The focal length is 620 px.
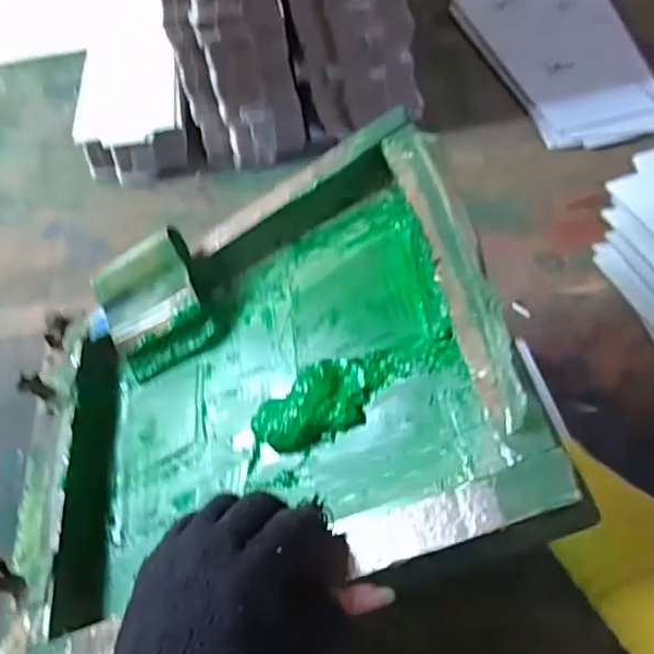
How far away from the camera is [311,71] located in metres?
0.86

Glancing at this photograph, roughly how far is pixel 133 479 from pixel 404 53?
66.6cm

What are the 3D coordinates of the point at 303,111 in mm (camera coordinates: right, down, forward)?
(-37, -310, 918)

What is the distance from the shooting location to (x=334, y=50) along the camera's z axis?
819mm

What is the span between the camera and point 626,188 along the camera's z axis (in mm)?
654

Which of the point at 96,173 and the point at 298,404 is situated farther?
the point at 96,173

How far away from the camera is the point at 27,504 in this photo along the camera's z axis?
0.56 metres

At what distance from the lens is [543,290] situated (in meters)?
0.71

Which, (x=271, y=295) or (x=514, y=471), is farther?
(x=271, y=295)

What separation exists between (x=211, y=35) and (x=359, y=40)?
0.19 metres

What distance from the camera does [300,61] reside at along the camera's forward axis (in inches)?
33.84

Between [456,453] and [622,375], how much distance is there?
0.35m

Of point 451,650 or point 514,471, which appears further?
point 451,650

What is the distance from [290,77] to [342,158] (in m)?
0.39

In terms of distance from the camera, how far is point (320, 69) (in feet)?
2.79

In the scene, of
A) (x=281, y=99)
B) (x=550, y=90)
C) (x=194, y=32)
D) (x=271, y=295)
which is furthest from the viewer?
(x=550, y=90)

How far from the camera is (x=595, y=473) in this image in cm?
38.9

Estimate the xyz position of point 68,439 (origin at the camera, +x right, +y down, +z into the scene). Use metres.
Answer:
(-0.231, 0.100, 0.530)

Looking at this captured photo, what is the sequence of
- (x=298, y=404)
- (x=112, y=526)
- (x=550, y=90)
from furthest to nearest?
(x=550, y=90)
(x=112, y=526)
(x=298, y=404)

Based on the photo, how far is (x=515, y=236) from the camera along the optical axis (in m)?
0.81

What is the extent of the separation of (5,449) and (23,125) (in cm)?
63.7

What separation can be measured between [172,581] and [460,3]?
1117 mm

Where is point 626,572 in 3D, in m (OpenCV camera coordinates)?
(0.168, 0.140, 0.362)
